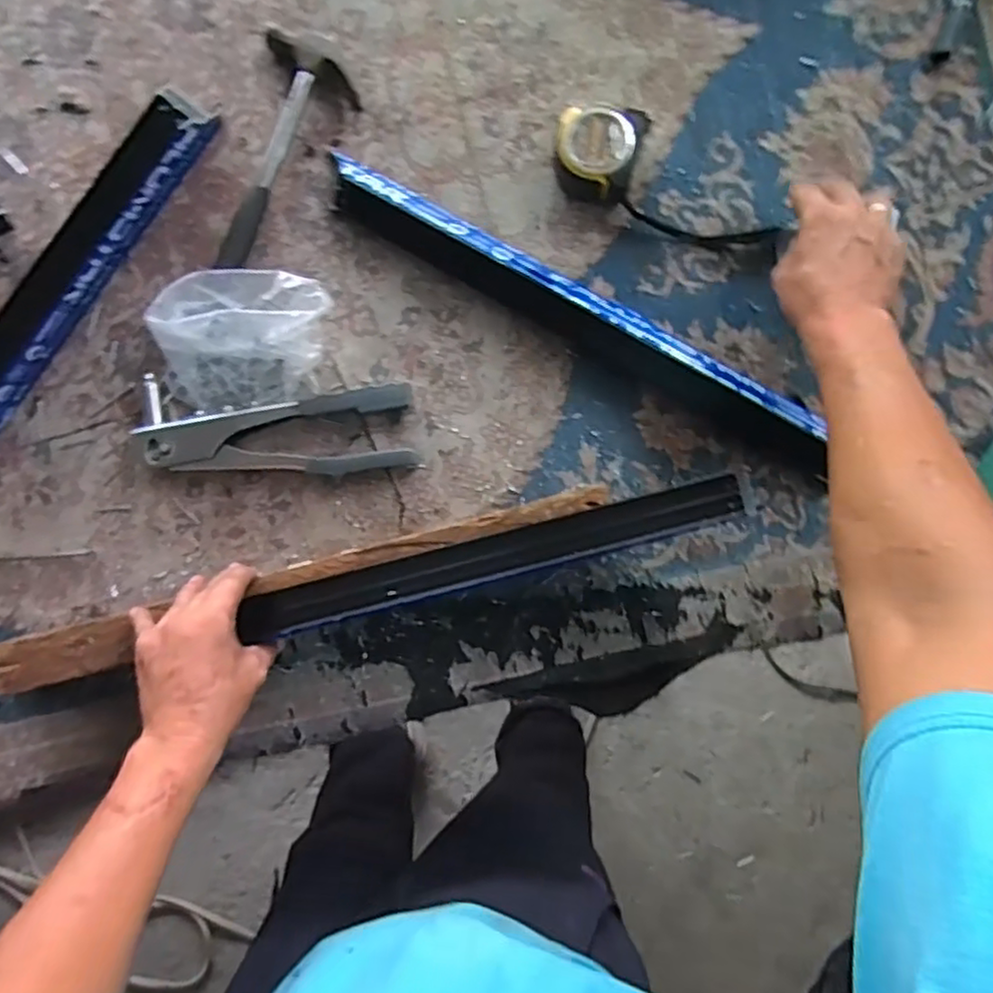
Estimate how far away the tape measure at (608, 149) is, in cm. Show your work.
Edge pixels: (602, 105), (602, 204)
Actual span ≈ 8.5 cm
Span in pixels = 204 − 105 = 99 px
Focal length ≈ 680 px
Depth = focal length × actual span ÷ span in pixels = 680 × 8.5 ÷ 99 = 58.4 cm
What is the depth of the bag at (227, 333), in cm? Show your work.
Edge pixels: (145, 311), (330, 311)
Actual span ≈ 16.1 cm
Span in pixels = 330 − 145 = 185 px
Depth = focal length × actual span ÷ span in pixels = 680 × 16.1 ÷ 185 = 59.2 cm
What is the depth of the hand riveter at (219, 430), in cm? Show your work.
Edge pixels: (131, 441), (417, 454)
Actual span ≈ 25.5 cm
Span in pixels = √((417 − 131)² + (454 − 441)²) = 286 px
Depth = focal length × actual span ÷ span in pixels = 680 × 25.5 ÷ 286 = 60.6 cm
